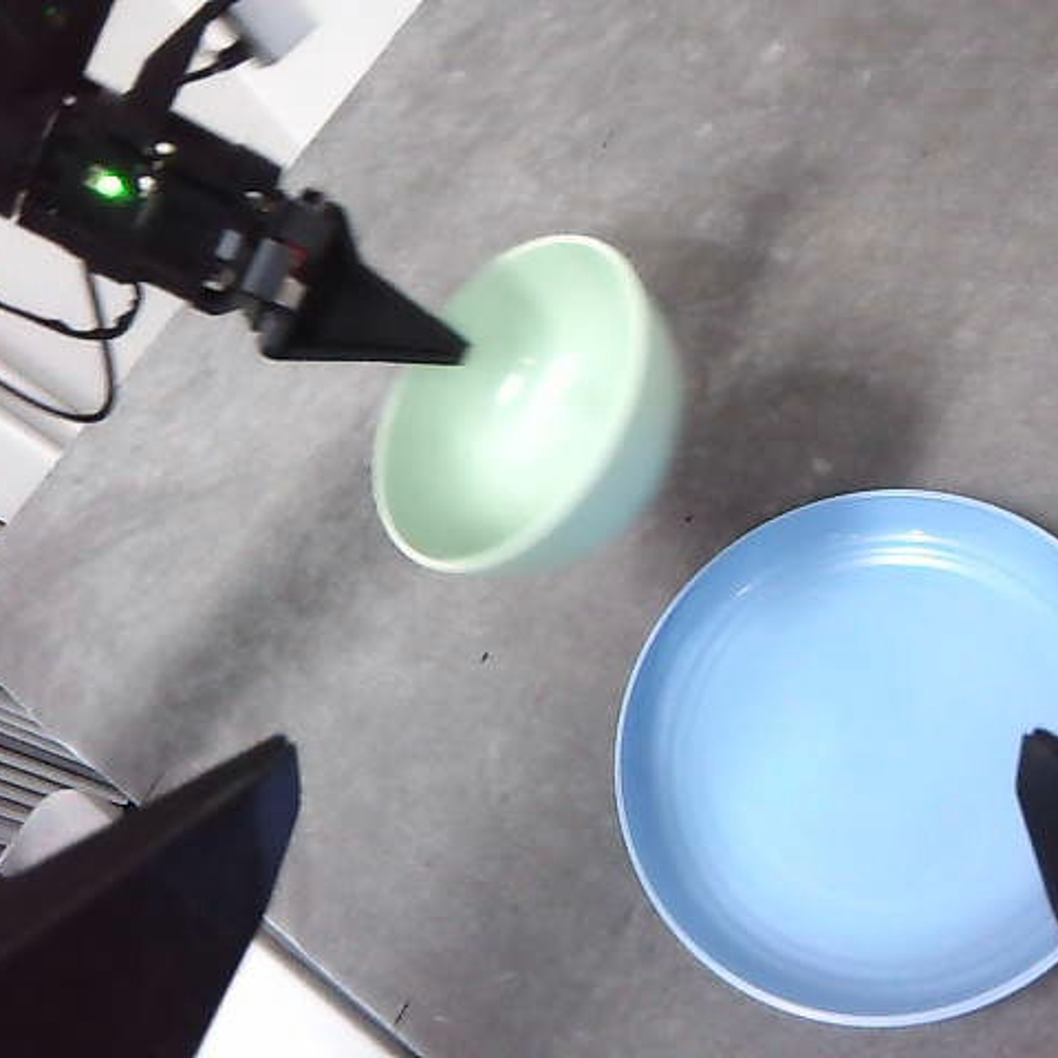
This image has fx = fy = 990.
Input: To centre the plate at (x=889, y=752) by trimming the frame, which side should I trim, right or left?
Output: left
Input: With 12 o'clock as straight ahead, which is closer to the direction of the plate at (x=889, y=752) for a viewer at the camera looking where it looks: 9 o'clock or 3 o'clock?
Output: 3 o'clock
